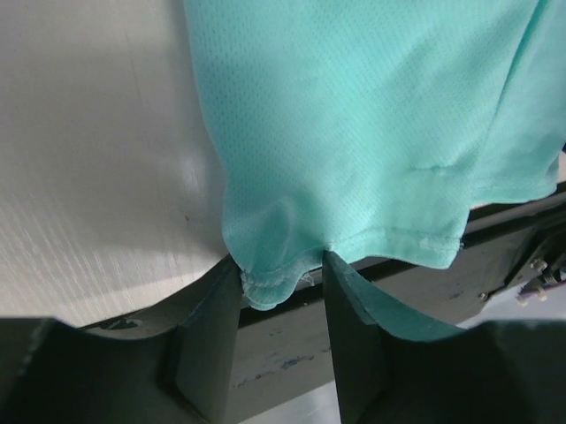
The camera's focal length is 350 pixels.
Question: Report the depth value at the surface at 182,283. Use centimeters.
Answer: approximately 15.0 cm

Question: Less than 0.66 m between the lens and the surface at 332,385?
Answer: yes

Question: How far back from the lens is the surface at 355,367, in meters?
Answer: approximately 0.076 m

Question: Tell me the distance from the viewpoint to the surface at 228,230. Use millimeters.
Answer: approximately 133 mm

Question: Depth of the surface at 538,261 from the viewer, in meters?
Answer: approximately 0.304 m

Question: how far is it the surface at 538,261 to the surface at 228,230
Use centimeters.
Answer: approximately 30.3 cm

